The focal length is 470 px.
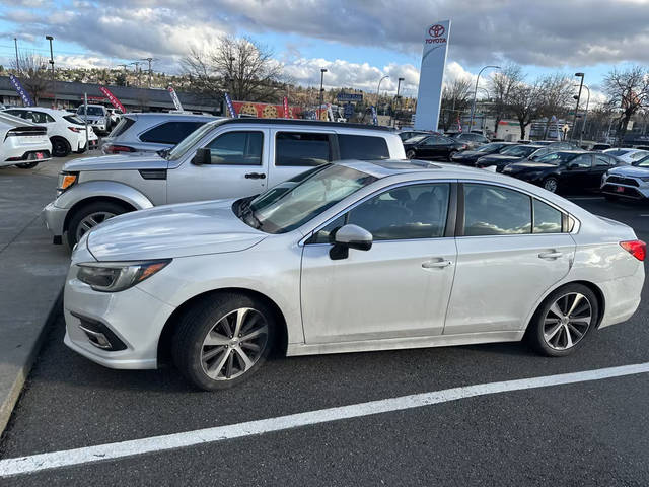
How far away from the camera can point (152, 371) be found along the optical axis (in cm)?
345

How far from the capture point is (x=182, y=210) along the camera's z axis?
3971 mm

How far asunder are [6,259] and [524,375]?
572cm

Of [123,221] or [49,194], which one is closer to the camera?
[123,221]

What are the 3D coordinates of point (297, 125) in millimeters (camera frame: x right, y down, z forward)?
(-358, -1572, 6301)

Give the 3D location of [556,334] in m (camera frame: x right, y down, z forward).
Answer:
(1.98, 0.78, 4.04)

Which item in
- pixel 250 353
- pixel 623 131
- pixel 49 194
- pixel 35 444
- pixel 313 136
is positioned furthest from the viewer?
pixel 623 131

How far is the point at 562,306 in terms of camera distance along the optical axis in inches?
158

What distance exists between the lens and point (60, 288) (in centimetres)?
477

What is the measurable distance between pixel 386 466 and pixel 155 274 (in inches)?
70.6

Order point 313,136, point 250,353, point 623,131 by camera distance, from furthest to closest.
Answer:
point 623,131 > point 313,136 > point 250,353

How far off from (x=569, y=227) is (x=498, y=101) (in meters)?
64.7

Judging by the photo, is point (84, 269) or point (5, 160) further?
point (5, 160)

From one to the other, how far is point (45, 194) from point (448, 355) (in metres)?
9.57

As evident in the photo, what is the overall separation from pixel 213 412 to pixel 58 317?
2.26 metres

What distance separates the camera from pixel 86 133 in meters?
16.0

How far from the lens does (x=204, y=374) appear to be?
10.4 ft

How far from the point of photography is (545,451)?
2883 mm

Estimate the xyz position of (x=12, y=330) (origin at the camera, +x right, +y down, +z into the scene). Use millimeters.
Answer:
(-2511, 698, 3812)

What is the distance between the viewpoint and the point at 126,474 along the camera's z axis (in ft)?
8.14

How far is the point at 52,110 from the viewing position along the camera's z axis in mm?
16719

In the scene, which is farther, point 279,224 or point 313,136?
point 313,136

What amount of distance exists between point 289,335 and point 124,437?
1184 millimetres
